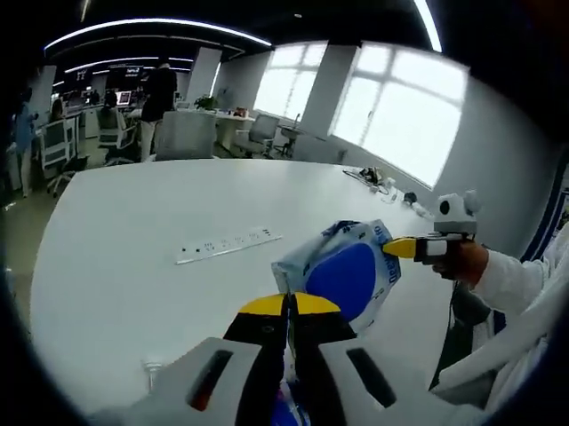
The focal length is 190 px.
**Tell me how far into the scene the crinkly blue-and-white plastic pouch at pixel [341, 271] sits, measured from the camera. Measure in centimetres.**
17.0

**Which one is closer to the lens, point [401, 101] or the white table at pixel [160, 223], in this image?**
white table at pixel [160, 223]

**Which is farther out, point [230, 304] or point [189, 310]?**
point [230, 304]

**Could you check if point [180, 168] is closer to the camera than 120 cm? True or false?**
true

**Would point [252, 145] be more than 120 cm from the camera in this shot? True or false?**
true

**what is distance of point [369, 199] to the camera
Measure in centimetres.**
104.9

**From point [180, 168], how far is point [420, 341]? Measure in centimetres.**
101.8

**Estimate how far from the lens point [420, 341] is. Measure in centimetres.**
29.2

